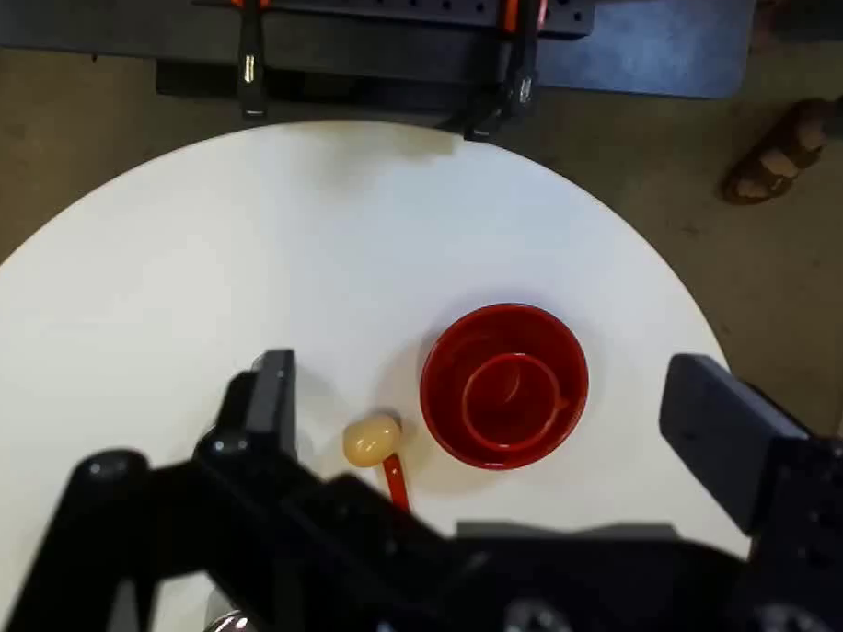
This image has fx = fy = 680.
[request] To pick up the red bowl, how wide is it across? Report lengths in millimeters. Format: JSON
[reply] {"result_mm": 150}
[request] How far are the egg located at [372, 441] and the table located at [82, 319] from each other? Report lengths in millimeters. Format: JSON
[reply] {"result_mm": 300}
